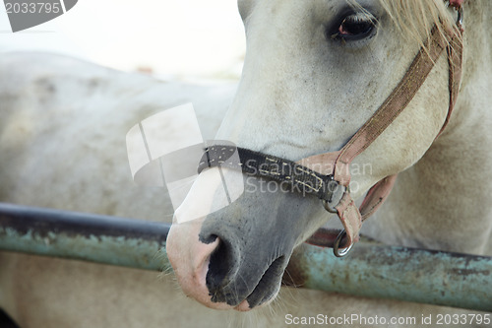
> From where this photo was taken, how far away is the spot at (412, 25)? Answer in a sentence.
As far as I can tell, the spot at (412, 25) is 102.7 centimetres from the camera.
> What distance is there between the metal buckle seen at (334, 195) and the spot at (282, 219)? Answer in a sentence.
Measured point to point, the metal buckle seen at (334, 195) and the spot at (282, 219) are 7.9 centimetres apart.
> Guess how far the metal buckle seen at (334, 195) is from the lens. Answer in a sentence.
The distance between the camera and the metal buckle seen at (334, 195) comes out to 103.2 centimetres.
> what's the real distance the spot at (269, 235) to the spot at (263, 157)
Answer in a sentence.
The distance from the spot at (269, 235) to the spot at (263, 157) is 9.9 centimetres.
